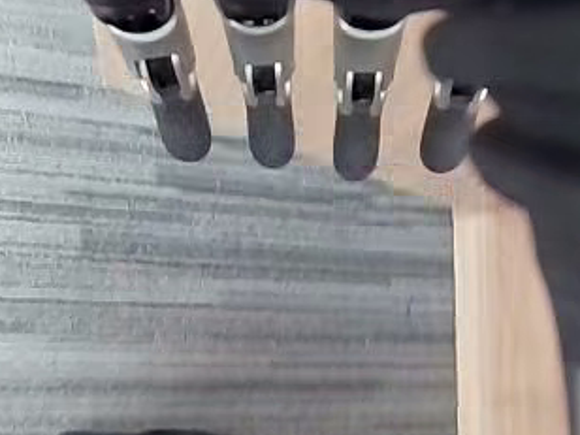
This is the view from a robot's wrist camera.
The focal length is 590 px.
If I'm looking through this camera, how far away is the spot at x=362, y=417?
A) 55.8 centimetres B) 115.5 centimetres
A
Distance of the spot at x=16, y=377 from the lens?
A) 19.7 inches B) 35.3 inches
A
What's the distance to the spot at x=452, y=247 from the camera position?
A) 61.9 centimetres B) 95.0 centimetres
A
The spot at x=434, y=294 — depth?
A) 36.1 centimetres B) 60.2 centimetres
B
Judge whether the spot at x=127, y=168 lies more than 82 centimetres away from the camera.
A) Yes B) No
B
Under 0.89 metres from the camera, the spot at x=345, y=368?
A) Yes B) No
A
